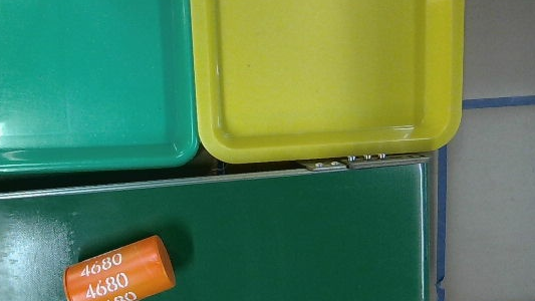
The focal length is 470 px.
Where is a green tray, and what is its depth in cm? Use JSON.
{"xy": [51, 33], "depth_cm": 43.6}
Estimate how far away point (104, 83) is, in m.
0.448
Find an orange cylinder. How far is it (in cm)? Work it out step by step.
Pixel: (135, 272)
Edge pixels: (66, 297), (169, 259)
Apparent size = sqrt((169 - 66)^2 + (297 - 259)^2) = 110 px
True size: about 8.8 cm
Distance = focal length * true size / apparent size = 470 * 8.8 / 110 = 37.6 cm
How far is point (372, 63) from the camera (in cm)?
47.5
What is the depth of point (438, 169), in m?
0.501
